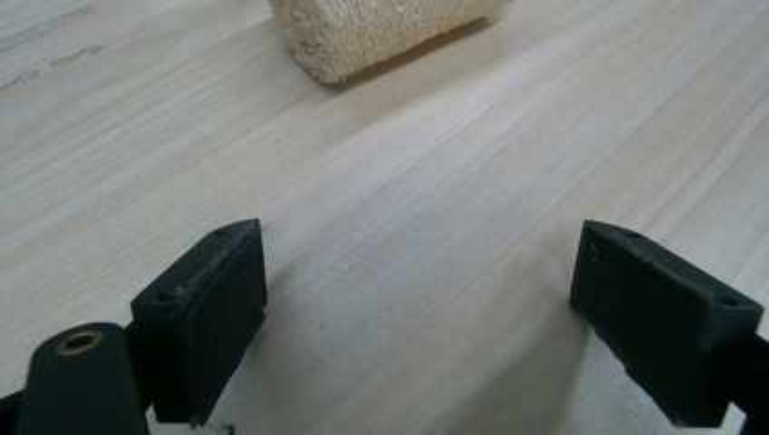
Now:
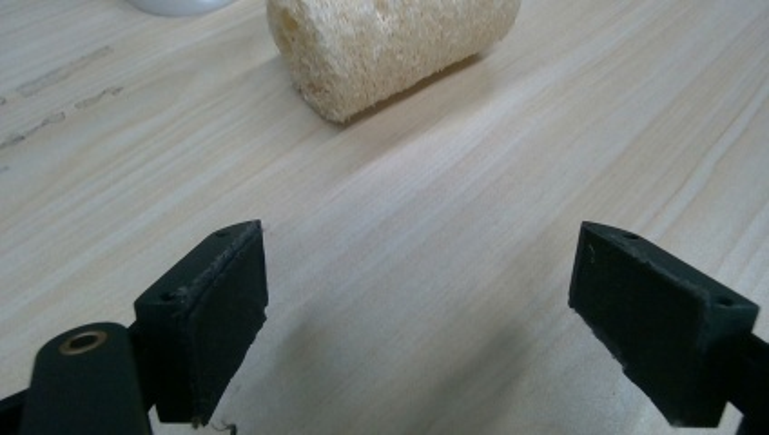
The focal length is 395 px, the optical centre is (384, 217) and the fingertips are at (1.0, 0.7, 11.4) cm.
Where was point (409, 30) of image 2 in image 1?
out of view
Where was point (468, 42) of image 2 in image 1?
[476, 1]
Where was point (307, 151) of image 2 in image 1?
[298, 114]
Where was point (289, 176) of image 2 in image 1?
[277, 140]
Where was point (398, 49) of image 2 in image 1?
[398, 1]
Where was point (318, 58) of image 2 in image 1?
[309, 4]
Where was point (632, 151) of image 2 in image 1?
[654, 122]
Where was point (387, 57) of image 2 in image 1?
[386, 7]
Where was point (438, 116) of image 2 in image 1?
[442, 82]
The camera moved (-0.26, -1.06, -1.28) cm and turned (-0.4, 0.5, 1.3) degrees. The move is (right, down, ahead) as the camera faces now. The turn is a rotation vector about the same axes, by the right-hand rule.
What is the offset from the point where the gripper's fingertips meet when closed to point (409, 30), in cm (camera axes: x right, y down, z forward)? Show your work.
Match in image 1: out of view, so can't triangulate
Depth by eye ≈ 12.5 cm
Right of the camera = (x - centre x) · depth / focal length = (409 - 384) · 12.5 / 395 = 0.8 cm
Down from the camera = (y - centre y) · depth / focal length = (30 - 217) · 12.5 / 395 = -5.9 cm
Offset = (right, down, depth) - fingertips = (0.8, -5.9, 12.5) - (1.0, 0.7, 11.4) = (-0.2, -6.6, 1.1) cm
If I closed now, would that point be between the fingertips? no
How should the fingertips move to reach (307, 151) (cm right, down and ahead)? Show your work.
Match in image 1: (298, 114)
Lens distortion: small
Without the rotation = (298, 114) rotated by (0.4, -0.5, -1.3) degrees = (292, 113)
Disparity in y = 113 - 151 = -38 px
Pixels from centre = 113 - 217 = -104 px
Depth = (focal length · move down - pixels from centre · move ahead) / disparity = (395 · (-1.06) - (-104) · (-1.28)) / (-38) = (-418.7 - 133.12) / (-38) = -551.82 / (-38) = 14.5 cm
Right of the camera = (x - centre x) · depth / focal length = (307 - 384) · 14.5 / 395 = -2.8 cm
Down from the camera = (y - centre y) · depth / focal length = (151 - 217) · 14.5 / 395 = -2.4 cm
Offset = (right, down, depth) - fingertips = (-2.8, -2.4, 14.5) - (1.0, 0.7, 11.4) = (-3.8, -3.1, 3.1) cm
If I closed now, would that point be between the fingertips? no
